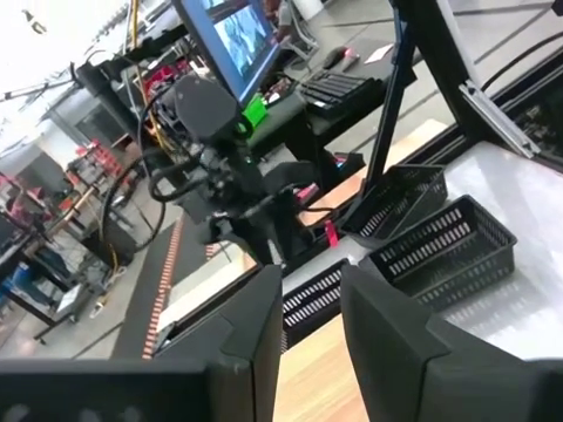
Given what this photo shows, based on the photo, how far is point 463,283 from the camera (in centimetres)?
41.7

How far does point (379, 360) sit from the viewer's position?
77 mm

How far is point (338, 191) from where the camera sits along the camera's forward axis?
0.80 metres

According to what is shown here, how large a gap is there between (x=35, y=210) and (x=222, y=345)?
4551 mm

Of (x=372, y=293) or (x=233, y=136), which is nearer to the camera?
(x=372, y=293)

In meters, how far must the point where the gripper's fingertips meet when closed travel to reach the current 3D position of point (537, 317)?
0.37

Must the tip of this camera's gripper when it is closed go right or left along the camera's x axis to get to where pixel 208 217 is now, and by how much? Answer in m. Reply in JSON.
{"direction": "left", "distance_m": 0.100}

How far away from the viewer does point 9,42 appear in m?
3.48

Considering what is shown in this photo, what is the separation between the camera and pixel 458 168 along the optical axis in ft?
2.03

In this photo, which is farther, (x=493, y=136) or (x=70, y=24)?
(x=70, y=24)

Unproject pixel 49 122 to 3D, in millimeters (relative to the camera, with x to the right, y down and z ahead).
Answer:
(-2681, -1026, 4344)

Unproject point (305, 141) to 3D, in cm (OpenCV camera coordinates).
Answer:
(6.5, -19.1, 104.2)

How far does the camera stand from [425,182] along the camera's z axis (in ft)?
1.99

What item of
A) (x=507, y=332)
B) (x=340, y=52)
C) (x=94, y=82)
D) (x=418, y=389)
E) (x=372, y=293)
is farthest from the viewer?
(x=340, y=52)

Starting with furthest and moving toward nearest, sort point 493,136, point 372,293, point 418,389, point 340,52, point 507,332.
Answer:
1. point 340,52
2. point 493,136
3. point 507,332
4. point 372,293
5. point 418,389

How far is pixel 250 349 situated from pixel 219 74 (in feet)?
2.65

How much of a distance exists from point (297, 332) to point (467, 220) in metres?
0.28

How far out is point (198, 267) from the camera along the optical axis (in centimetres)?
286.4

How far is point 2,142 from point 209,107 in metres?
4.77

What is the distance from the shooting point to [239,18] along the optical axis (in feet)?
3.33

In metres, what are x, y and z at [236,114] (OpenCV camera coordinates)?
(-0.049, -0.106, 0.415)

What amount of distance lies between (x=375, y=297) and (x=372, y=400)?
0.073 feet

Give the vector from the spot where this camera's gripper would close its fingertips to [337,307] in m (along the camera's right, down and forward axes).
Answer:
(0.072, 0.121, 0.444)

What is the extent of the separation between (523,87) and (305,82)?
0.73 metres

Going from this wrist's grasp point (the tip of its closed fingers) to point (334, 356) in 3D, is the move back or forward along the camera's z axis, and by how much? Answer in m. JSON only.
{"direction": "forward", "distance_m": 0.193}

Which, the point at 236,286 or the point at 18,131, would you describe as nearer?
the point at 236,286

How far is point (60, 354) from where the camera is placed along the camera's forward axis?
3238 millimetres
